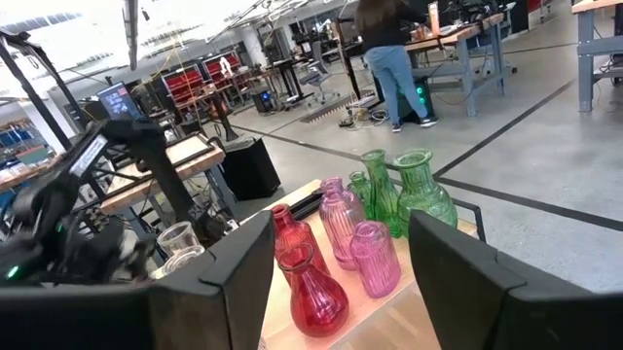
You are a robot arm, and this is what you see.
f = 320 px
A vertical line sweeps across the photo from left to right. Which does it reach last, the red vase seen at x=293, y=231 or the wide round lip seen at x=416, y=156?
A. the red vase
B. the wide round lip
B
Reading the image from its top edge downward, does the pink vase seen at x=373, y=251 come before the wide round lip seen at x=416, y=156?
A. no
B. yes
A
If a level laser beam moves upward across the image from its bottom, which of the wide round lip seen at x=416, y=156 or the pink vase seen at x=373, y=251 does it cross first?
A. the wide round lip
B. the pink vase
B
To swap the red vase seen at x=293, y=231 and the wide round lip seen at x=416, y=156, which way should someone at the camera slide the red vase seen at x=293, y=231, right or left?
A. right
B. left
A
